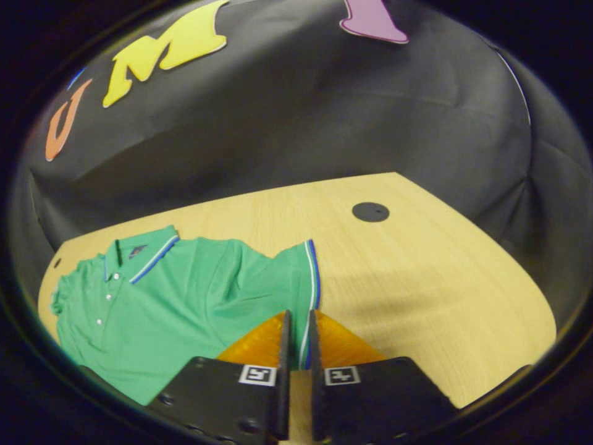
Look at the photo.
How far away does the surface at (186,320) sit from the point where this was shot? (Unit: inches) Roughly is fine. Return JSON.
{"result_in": 6}
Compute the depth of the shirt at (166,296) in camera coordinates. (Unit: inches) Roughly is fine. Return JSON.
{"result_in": 7}
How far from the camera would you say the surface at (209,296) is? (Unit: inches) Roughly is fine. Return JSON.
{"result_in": 7}
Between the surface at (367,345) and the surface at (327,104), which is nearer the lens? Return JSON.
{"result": "surface at (367,345)"}
